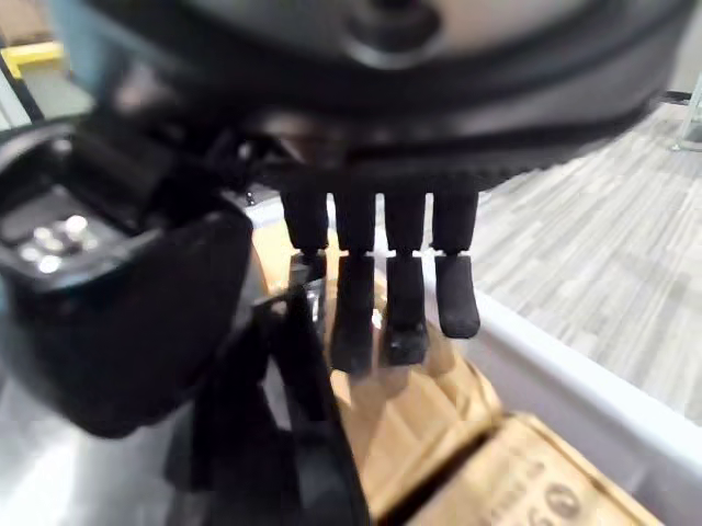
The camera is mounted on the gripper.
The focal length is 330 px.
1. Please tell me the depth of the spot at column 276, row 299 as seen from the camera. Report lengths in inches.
3.3
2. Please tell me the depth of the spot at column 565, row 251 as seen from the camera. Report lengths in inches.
39.8
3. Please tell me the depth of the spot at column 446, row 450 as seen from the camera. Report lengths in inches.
4.6
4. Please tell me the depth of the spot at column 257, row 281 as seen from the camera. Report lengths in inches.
5.6
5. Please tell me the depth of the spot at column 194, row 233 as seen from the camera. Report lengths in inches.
2.1
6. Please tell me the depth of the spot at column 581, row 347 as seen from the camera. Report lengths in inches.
30.6
